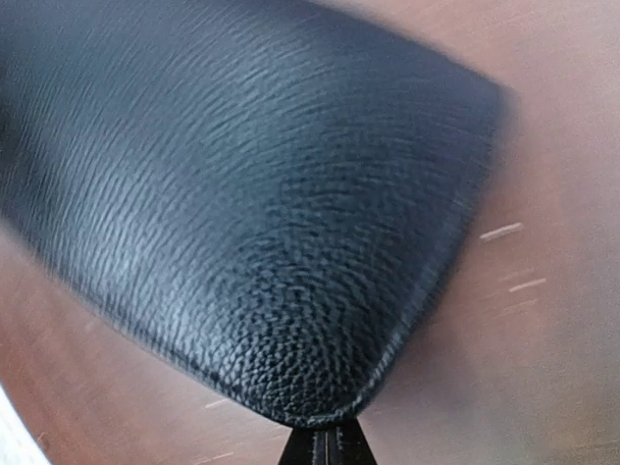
**how far is the point at (363, 242) from the point at (148, 414) in real life
I need it in centimetres. Format: JSON**
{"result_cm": 12}

**Can you tell how far the point at (148, 414) is from the camera? I need it in centimetres. Format: JSON**
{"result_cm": 12}

**distance from camera to the point at (111, 345)? I need it in centimetres. Format: JSON**
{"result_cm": 12}

**Say the depth of the point at (319, 0). I need it in centimetres. Format: JSON**
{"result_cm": 10}

**Could you estimate how far the point at (161, 206) is from the camera? I need it in centimetres. Format: JSON**
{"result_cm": 11}

**How far is the point at (319, 0) from the point at (161, 206)? I need it in centimetres. Format: JSON**
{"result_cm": 9}

**What depth would a depth sensor at the camera report for the point at (541, 26)? I need it in centimetres. Format: JSON**
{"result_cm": 9}

